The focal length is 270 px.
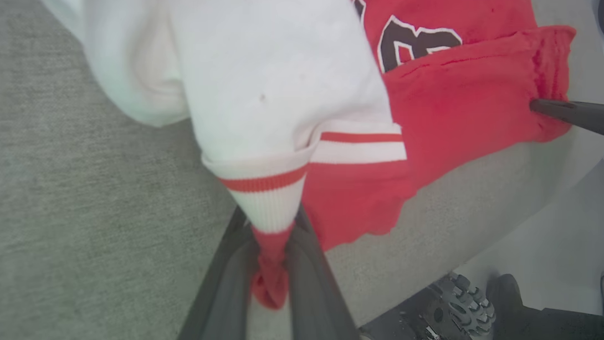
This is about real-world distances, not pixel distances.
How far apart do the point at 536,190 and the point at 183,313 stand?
31.3 centimetres

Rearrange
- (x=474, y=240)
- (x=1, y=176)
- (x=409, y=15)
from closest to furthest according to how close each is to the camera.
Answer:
(x=1, y=176), (x=409, y=15), (x=474, y=240)

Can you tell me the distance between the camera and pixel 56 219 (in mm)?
96

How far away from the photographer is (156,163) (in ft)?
0.372

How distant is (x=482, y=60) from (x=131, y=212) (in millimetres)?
223

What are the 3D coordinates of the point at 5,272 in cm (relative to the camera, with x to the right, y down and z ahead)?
(-10.9, 3.8, 8.7)

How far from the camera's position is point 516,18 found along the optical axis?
21.1cm

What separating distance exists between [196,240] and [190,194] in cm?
2.2

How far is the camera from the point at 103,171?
0.341 ft

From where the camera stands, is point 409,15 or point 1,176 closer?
point 1,176

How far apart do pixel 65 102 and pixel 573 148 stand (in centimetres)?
43.4

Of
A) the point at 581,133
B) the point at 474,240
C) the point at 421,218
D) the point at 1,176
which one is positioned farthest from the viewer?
the point at 581,133

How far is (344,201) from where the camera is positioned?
4.60 inches

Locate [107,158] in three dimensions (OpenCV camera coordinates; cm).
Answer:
(-7.9, -0.5, 10.4)

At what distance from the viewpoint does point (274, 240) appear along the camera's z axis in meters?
0.076

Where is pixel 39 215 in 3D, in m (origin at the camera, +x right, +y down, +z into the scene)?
(-0.099, 0.017, 0.093)

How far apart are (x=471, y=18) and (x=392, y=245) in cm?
16.0

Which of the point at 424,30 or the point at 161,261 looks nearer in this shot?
the point at 161,261

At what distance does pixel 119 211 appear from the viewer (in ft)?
0.352

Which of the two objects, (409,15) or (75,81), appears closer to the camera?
(75,81)

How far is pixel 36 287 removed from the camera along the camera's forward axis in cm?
9.3

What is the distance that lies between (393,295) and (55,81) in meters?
0.218

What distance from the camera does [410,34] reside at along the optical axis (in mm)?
158
